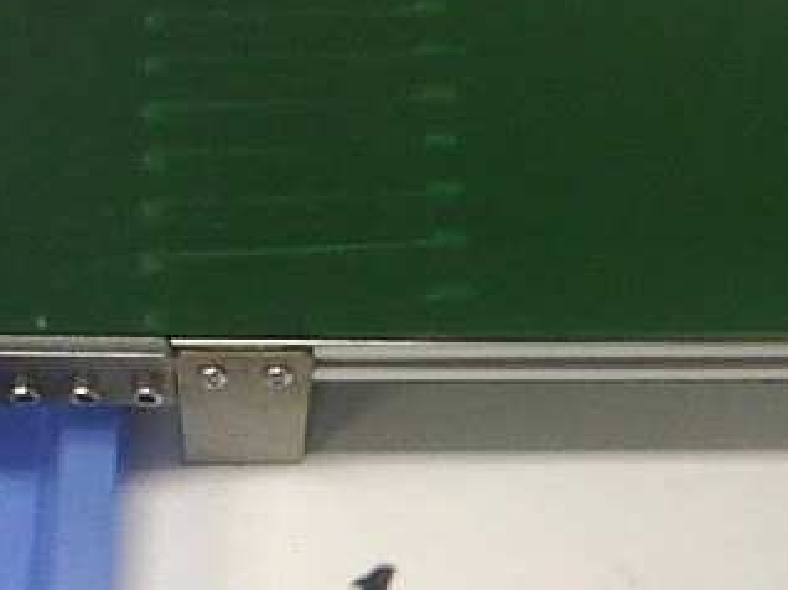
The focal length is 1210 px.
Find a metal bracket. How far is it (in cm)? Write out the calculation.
Pixel: (244, 400)
Endpoints: (179, 406), (308, 406)
Size in the image = 308 - 179 = 129 px
True size ~ 3.3 cm
Distance = focal length * true size / size in the image = 1210 * 3.3 / 129 = 31.0 cm
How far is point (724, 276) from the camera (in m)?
0.303
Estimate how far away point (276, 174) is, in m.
0.305
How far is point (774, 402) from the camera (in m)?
0.369
